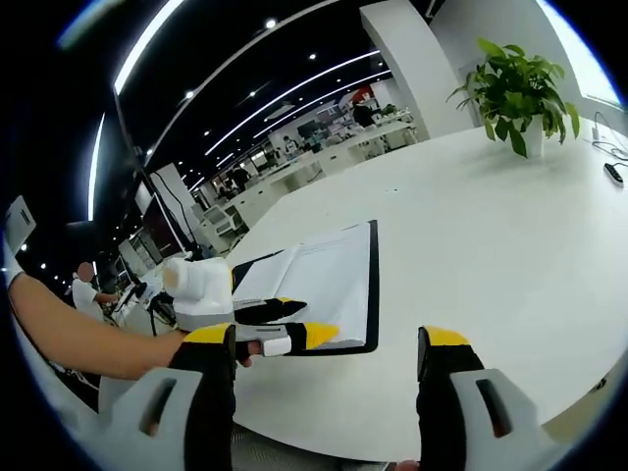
> Give me the range from the camera to pixel 365,316. [centimeters]
Depth: 25.3cm.
> Based on this photo, what's the distance between pixel 233,267 and pixel 153,287 in centimeters?
They're about 33.0cm apart.
> Give the depth of pixel 374,216 relative to the camera. [centimeters]
Close to 49.3cm.
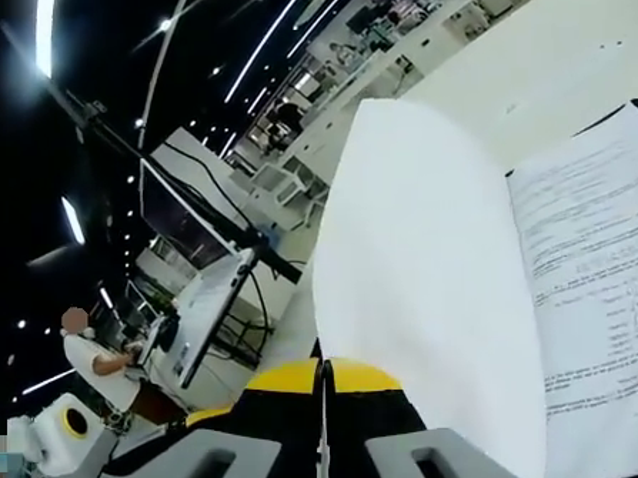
> Give me the range from the camera to pixel 520,271. [centimeters]
Depth: 20.0cm.
> Based on this photo, what's the distance between pixel 534,74 and pixel 338,114 in centimeters?
They're about 227.6cm apart.
> Give the depth of pixel 534,74 relative to the camera. [centimeters]
Close to 34.4cm.
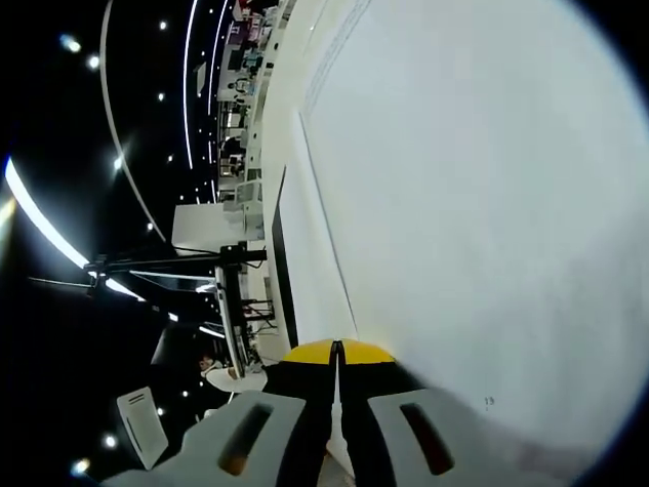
> Give me the range from the camera to pixel 192,199. [centimeters]
Depth: 471.2cm.
> Based on this photo, what's the distance between pixel 257,114 and pixel 293,320 in centimeters?
They're about 263.2cm apart.
> Give the depth of pixel 293,320 relative to the camera. [centimeters]
Close to 29.7cm.
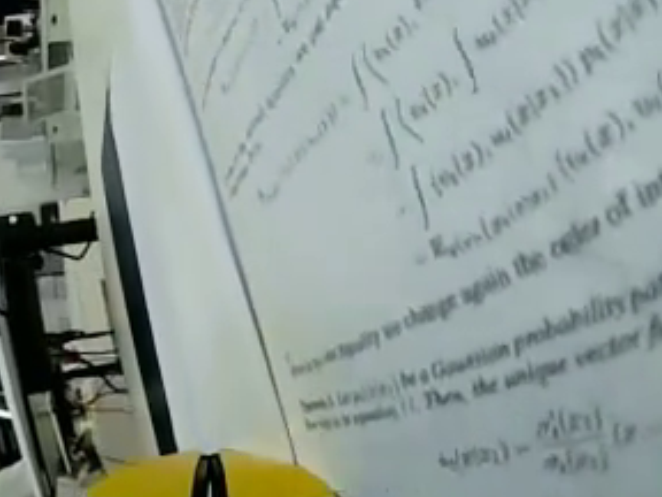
> Give me the range from the camera to pixel 265,14. [centimeters]
Depth: 8.1cm.
> Based on this photo, what's the distance between pixel 265,14 and pixel 155,42 in centimeters?
They're about 9.0cm apart.
> Give the depth of pixel 368,314 relative to the camera. [centimeters]
Close to 6.9cm.
